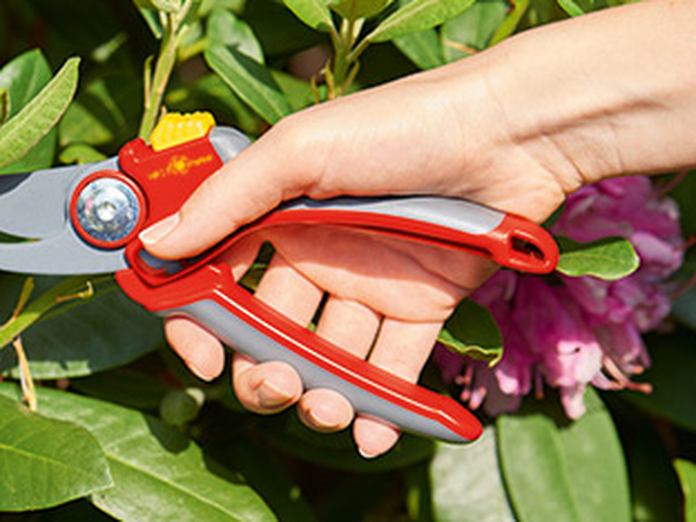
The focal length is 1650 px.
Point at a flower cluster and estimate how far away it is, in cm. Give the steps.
Position in the image: (578, 306)
Edge pixels: (489, 411), (672, 201)
Apparent size = sqrt((672 - 489)^2 + (411 - 201)^2) = 279 px
Real size: about 11.0 cm
Depth = focal length * real size / apparent size = 1650 * 11.0 / 279 = 65.1 cm
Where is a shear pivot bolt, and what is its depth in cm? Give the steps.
Position in the image: (108, 210)
Edge pixels: (101, 177), (114, 244)
Apparent size = sqrt((114 - 101)^2 + (244 - 177)^2) = 68 px
Real size: about 2.3 cm
Depth = focal length * real size / apparent size = 1650 * 2.3 / 68 = 55.8 cm
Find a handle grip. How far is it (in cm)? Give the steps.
Position in the image: (300, 353)
Edge pixels: (117, 273), (474, 438)
Apparent size = sqrt((474 - 117)^2 + (438 - 273)^2) = 393 px
Real size: about 13.0 cm
Depth = focal length * real size / apparent size = 1650 * 13.0 / 393 = 54.6 cm
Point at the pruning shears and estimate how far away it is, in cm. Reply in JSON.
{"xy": [206, 279], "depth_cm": 55.2}
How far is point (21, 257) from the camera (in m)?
0.55
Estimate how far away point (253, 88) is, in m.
0.60
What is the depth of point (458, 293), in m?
0.58
